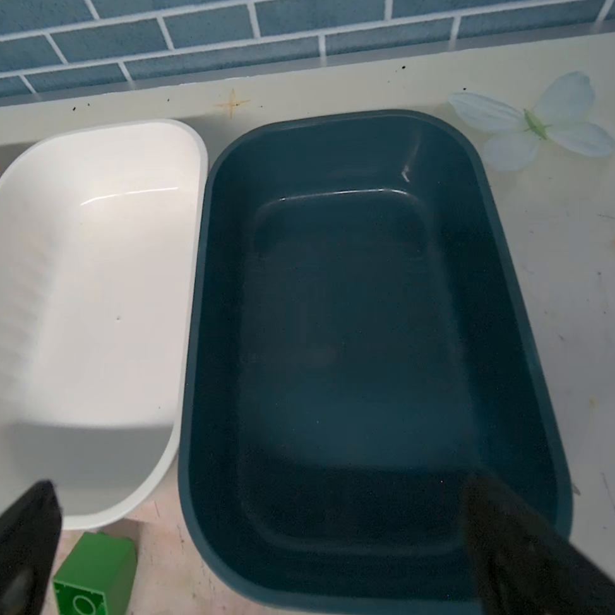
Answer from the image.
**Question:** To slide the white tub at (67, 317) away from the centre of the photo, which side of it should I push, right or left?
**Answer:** Right.

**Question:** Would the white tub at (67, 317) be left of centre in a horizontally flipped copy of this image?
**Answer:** No.

